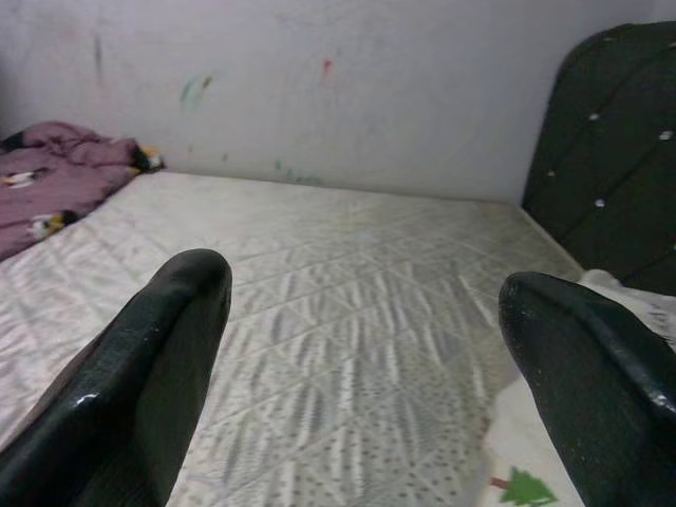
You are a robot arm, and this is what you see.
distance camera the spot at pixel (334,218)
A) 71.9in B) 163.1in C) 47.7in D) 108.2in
C) 47.7in
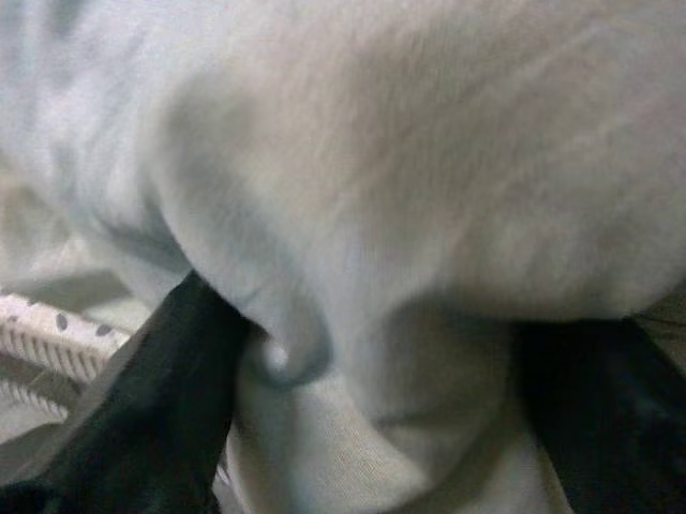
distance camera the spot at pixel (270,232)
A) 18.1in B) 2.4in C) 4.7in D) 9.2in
B) 2.4in
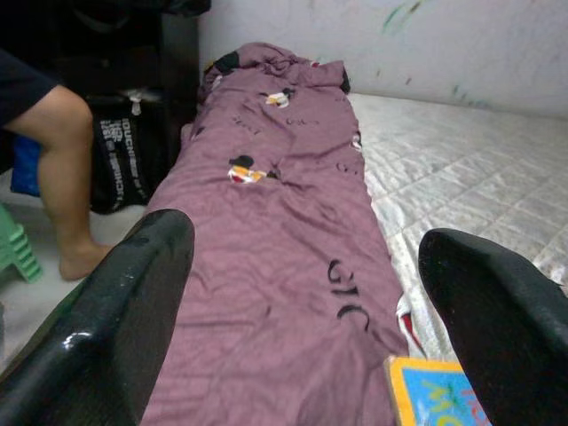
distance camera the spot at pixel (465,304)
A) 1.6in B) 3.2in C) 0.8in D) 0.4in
B) 3.2in
